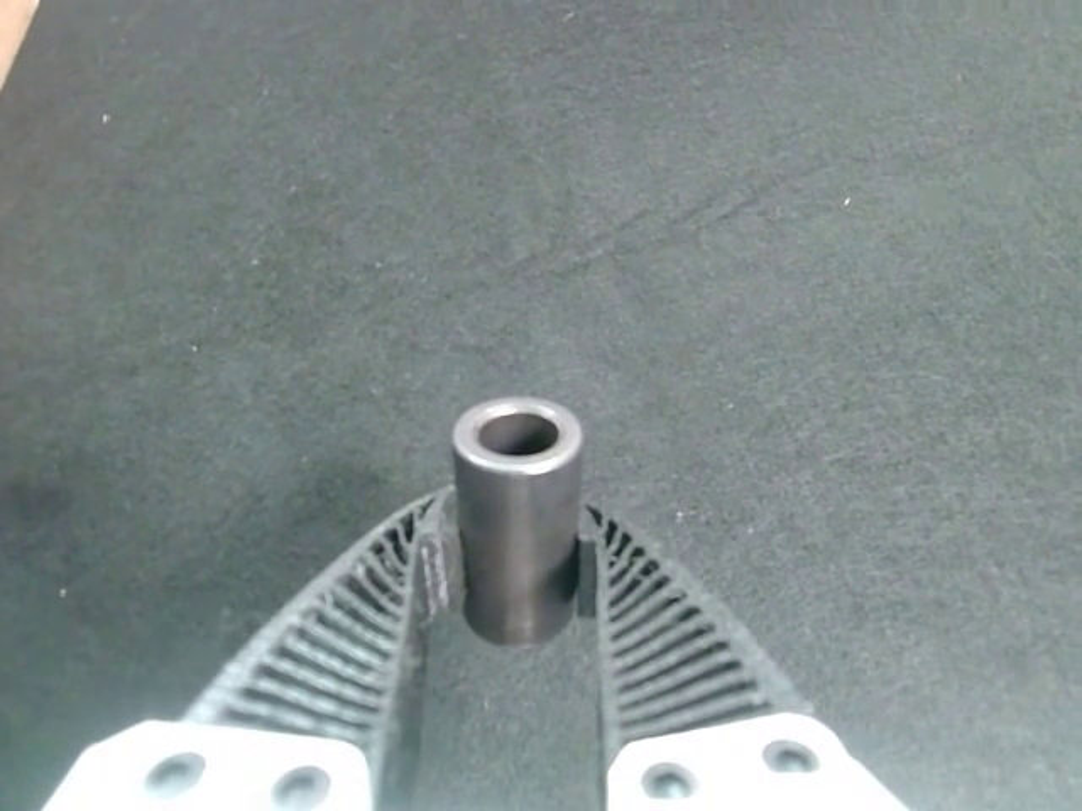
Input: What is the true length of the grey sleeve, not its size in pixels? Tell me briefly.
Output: Estimated 4.2 centimetres.
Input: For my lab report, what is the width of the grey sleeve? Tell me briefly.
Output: 1.9 centimetres wide.
